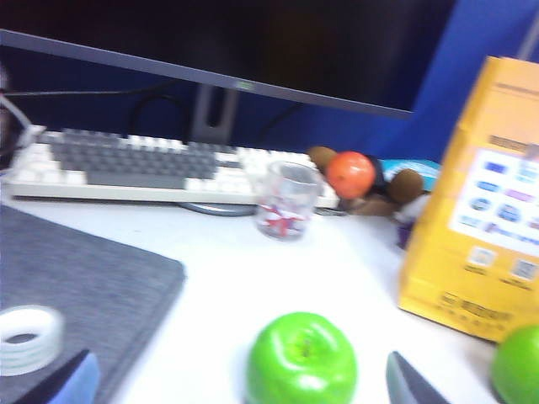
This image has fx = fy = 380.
Need the vertical delta between the gripper's pointing axis and the green apple in end-effector coordinates. [mm] A rough figure will do.
=> Approximately 129mm down.
how much to nudge the hand left or right for the green apple
[mm] A rough figure will do.
=> Roughly 25mm to the right.
distance from camera to the green apple in mm? A rough figure will do.
=> Maybe 247mm.
How far do the arm's fingertips sit from the tape roll in mm? A rough figure will do.
=> Roughly 227mm.
